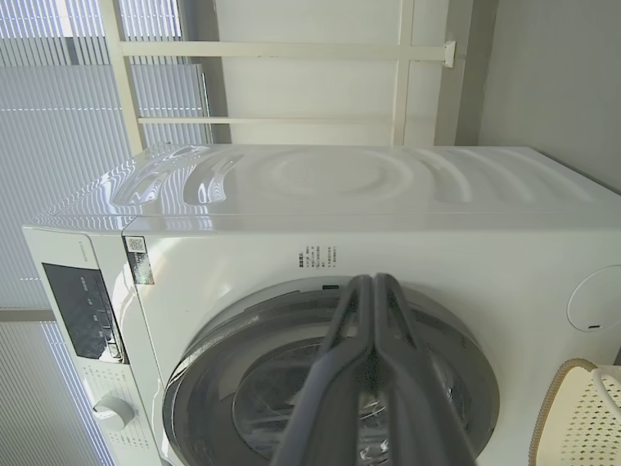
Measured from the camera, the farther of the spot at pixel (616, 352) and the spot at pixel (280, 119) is the spot at pixel (280, 119).
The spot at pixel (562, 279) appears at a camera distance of 47 cm.
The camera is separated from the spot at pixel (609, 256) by 45 cm.
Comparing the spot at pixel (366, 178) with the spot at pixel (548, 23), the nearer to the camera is the spot at pixel (366, 178).
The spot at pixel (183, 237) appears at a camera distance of 46 cm.
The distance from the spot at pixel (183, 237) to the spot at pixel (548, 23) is 79 cm.
